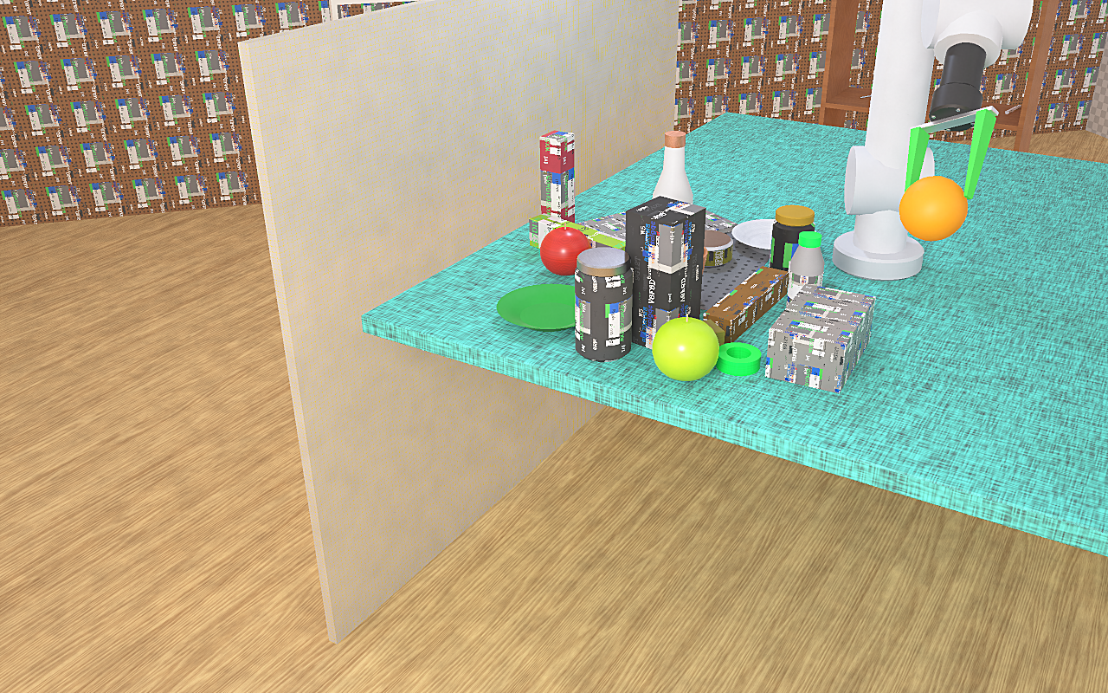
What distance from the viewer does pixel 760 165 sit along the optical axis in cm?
208.7

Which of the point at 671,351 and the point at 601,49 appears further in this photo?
the point at 601,49

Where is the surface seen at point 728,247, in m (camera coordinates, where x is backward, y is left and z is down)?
(-1.615, -0.276, -0.157)

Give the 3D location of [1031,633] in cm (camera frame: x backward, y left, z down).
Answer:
(-187.2, -87.5, 52.6)

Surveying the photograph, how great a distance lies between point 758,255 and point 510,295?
1.432 feet

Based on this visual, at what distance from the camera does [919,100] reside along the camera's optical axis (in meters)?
1.471

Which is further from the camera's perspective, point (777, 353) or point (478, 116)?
point (478, 116)

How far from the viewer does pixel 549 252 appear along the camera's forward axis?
1.565 meters

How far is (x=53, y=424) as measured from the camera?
2573 mm

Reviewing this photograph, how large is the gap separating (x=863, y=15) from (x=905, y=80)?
10.133 feet

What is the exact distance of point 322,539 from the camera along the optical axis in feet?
5.784

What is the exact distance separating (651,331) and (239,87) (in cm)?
292.8

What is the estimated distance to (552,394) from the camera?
7.731 feet

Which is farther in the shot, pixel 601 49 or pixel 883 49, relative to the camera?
pixel 601 49

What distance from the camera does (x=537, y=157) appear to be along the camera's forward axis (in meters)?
2.059

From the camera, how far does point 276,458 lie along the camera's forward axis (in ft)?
7.937

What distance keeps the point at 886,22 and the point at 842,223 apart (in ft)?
1.393
